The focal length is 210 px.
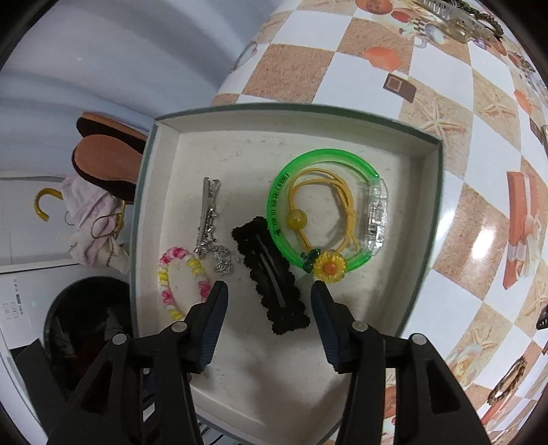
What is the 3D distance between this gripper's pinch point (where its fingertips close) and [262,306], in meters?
0.03

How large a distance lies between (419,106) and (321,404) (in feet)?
0.83

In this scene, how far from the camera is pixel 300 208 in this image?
0.14 metres

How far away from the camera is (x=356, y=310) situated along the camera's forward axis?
0.13 metres

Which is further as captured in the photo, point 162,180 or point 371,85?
point 162,180

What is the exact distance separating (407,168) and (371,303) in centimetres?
9.2

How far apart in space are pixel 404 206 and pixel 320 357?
0.400ft

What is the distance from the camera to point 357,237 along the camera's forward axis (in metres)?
0.12

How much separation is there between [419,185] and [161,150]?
0.667 feet

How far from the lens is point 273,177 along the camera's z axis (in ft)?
0.47

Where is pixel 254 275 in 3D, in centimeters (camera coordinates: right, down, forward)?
(-1.0, 2.9, 14.5)

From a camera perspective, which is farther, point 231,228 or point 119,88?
point 119,88

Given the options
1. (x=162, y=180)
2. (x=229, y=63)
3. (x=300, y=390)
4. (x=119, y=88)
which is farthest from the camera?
(x=229, y=63)

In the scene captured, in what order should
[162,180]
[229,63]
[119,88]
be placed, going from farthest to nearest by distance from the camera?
[229,63]
[119,88]
[162,180]

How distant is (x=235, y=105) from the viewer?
0.12 m

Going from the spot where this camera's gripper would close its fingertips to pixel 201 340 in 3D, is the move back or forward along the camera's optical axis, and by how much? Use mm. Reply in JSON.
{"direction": "back", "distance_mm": 57}

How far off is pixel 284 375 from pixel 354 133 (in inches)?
7.35

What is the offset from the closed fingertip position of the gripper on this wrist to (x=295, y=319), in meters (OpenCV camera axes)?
(0.017, 0.022, 0.006)

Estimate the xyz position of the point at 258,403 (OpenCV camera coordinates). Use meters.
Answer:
(-0.010, 0.169, 0.159)

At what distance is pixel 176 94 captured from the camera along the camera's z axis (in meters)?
0.37

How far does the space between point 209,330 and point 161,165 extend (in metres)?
0.15

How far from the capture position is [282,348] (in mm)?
145

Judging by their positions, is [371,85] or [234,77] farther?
[234,77]

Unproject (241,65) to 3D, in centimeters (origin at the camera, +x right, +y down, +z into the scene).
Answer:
(-2.5, -16.1, 15.3)

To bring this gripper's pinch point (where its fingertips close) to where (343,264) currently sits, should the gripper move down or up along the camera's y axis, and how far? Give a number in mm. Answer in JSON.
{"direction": "up", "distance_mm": 20}

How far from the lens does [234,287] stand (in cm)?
15.7

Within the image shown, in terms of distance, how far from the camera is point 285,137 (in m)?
0.14
